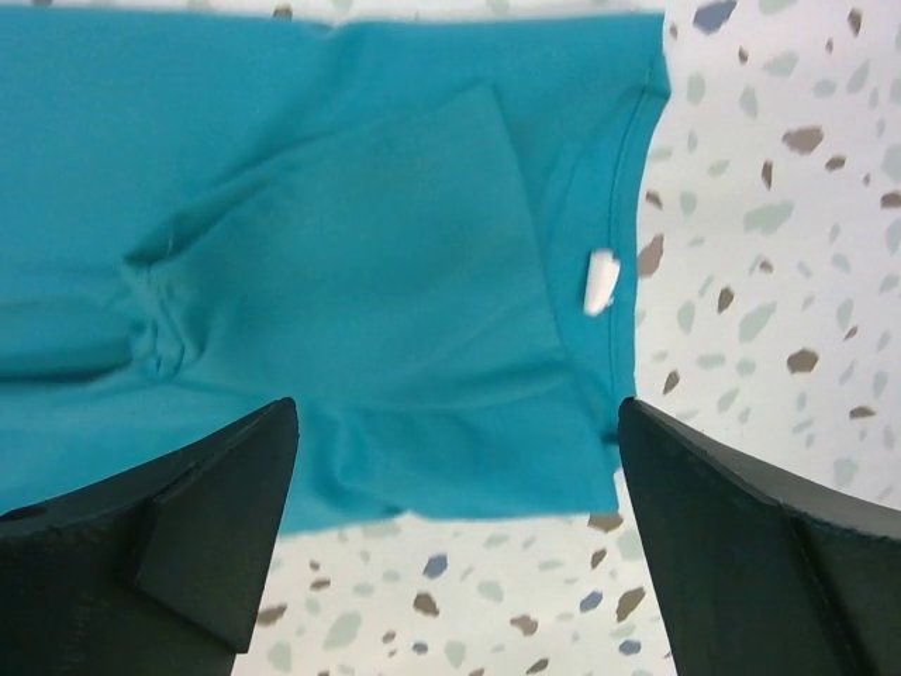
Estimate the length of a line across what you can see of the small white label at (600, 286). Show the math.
Real size ~ 3.0 cm
Endpoints: (597, 314), (606, 250)
Apparent size = sqrt((606 - 597)**2 + (314 - 250)**2) = 65 px
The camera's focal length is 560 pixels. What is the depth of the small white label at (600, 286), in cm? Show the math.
Depth = focal length * real size / apparent size = 560 * 3.0 / 65 = 25.8 cm
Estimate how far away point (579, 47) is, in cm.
21.8
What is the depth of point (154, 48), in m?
0.19
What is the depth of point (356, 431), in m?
0.25
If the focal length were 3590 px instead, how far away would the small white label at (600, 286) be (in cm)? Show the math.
Depth = focal length * real size / apparent size = 3590 * 3.0 / 65 = 165.7 cm
